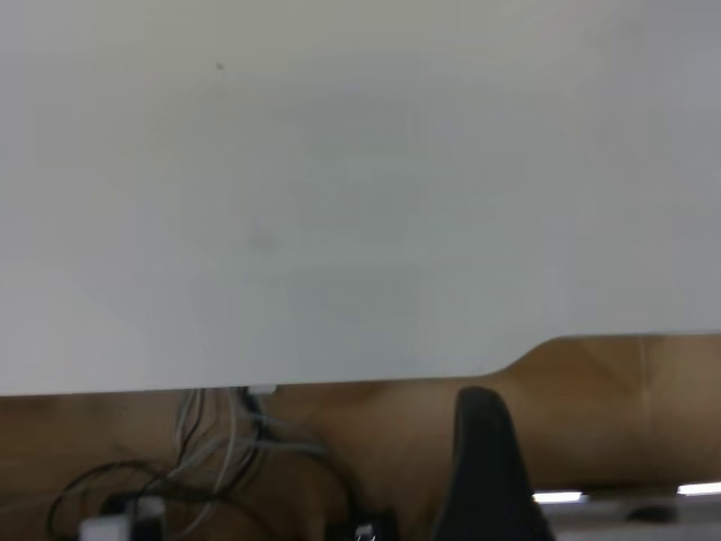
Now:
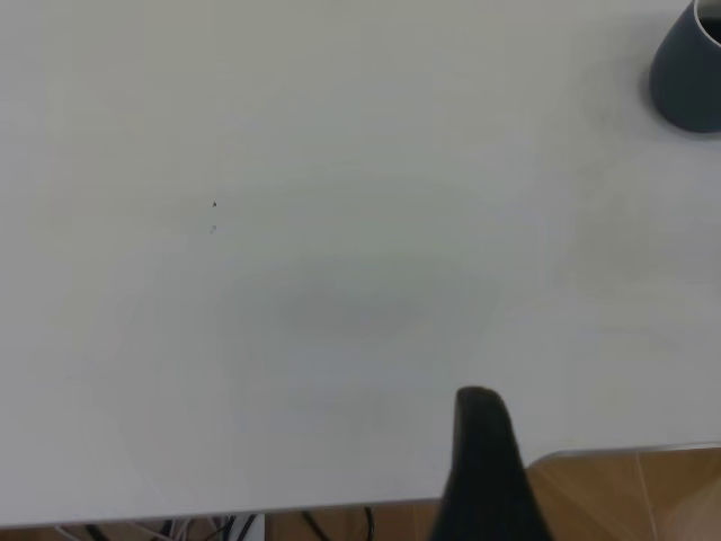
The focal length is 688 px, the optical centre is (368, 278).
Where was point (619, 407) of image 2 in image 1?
[626, 293]
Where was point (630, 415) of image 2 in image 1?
[636, 301]
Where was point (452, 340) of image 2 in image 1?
[465, 224]
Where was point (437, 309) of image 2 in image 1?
[452, 190]
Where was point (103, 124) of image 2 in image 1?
out of view
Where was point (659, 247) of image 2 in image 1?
[689, 125]
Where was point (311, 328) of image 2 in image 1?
[323, 208]
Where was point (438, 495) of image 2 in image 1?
on the gripper
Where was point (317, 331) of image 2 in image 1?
[329, 212]
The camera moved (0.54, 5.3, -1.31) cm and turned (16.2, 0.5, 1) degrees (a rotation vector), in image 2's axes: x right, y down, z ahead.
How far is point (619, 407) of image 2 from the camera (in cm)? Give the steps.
In image 1: (626, 293)
Lens distortion: small
Without the rotation = (626, 293) rotated by (-16.2, -0.5, -1) degrees = (633, 489)
Parallax in y = 489 - 407 = 82 px
Pixels from centre = 489 - 278 = 211 px
Depth = (focal length * move down - pixels from centre * move ahead) / parallax = (688 * 5.3 - 211 * (-1.31)) / 82 = (3646.4 - (-276.41)) / 82 = 3922.81 / 82 = 47.8 cm
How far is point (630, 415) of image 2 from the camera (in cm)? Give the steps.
In image 1: (636, 301)
Lens distortion: small
Without the rotation = (636, 301) rotated by (-16.2, -0.5, -1) degrees = (645, 498)
Parallax in y = 498 - 415 = 83 px
Pixels from centre = 498 - 278 = 220 px
Depth = (focal length * move down - pixels from centre * move ahead) / parallax = (688 * 5.3 - 220 * (-1.31)) / 83 = (3646.4 - (-288.2)) / 83 = 3934.6 / 83 = 47.4 cm
